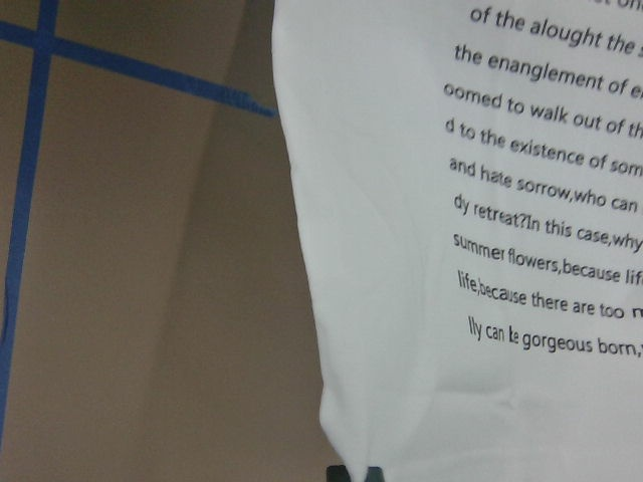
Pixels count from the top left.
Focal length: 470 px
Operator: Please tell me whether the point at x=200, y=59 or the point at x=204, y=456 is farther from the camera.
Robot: The farther one is the point at x=204, y=456.
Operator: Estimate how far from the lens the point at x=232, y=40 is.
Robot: About 26.6cm from the camera.
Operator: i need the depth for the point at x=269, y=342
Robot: 30.5cm, roughly.
